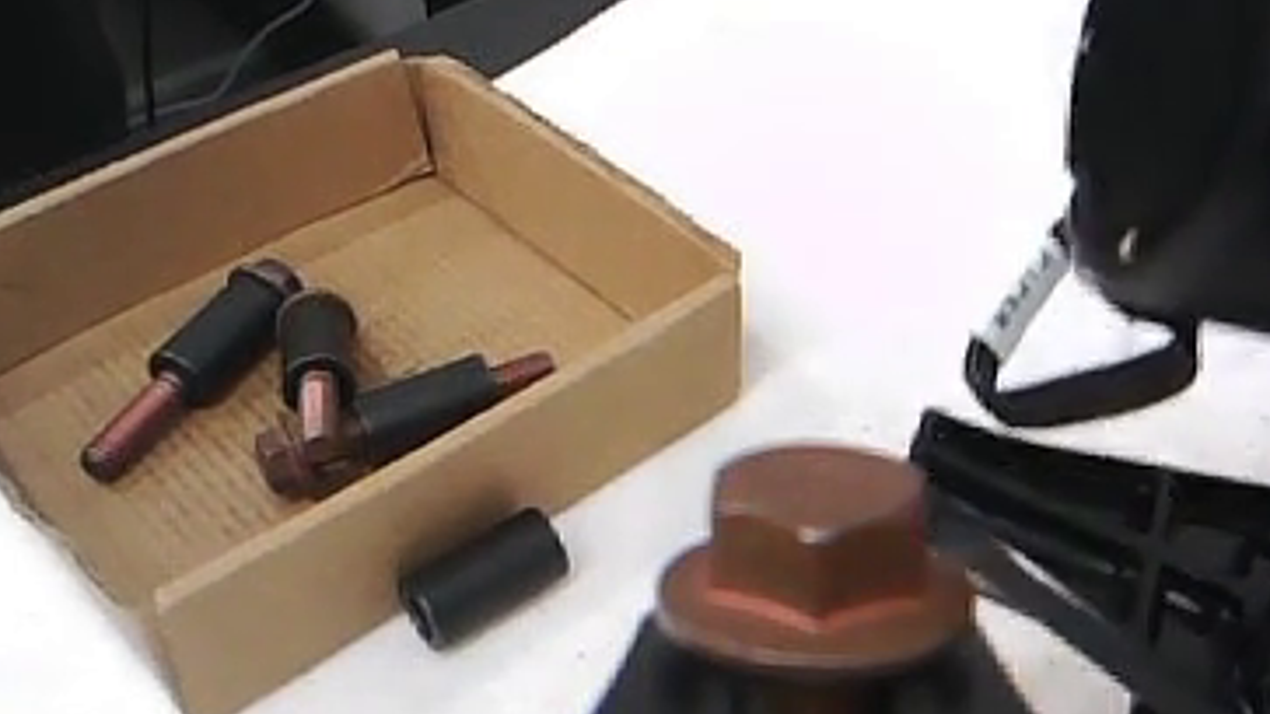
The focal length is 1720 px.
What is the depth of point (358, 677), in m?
0.37
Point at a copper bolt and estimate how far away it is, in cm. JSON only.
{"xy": [820, 593], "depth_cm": 10.1}
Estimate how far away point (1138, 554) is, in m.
0.23
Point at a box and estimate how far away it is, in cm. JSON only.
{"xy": [414, 190], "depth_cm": 51.6}
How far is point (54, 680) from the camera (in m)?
0.38
